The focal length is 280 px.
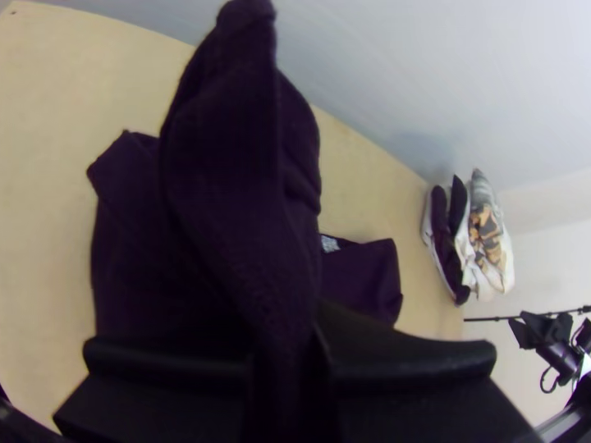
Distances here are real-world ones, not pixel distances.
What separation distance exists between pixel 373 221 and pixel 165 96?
1.282 ft

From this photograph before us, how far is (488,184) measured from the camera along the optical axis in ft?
1.888

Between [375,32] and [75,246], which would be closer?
[75,246]

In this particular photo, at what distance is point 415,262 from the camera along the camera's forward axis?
580mm

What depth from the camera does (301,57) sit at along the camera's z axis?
1.563ft

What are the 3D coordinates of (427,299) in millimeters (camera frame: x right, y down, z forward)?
(310, 180, 596)

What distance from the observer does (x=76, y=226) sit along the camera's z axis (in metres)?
0.203

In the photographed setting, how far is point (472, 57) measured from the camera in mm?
410

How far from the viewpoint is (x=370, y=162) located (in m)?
0.530

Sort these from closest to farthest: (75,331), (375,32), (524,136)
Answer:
1. (75,331)
2. (375,32)
3. (524,136)

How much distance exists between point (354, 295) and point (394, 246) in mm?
127

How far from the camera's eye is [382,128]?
2.240 feet

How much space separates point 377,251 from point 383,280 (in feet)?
0.162

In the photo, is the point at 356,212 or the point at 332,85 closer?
the point at 356,212

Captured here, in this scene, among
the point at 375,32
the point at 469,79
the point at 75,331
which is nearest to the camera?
the point at 75,331

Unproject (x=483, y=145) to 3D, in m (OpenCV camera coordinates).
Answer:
(0.567, -0.230, 0.693)

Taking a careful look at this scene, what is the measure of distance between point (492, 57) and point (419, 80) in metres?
0.180

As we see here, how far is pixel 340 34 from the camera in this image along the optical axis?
42.2 centimetres

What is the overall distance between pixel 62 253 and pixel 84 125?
13.0cm

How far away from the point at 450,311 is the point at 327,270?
1.731 ft

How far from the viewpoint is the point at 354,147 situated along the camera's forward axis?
1.655 ft

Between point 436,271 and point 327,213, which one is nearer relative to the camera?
point 327,213

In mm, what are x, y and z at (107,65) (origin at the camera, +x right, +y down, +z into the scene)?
(-216, -183, 236)
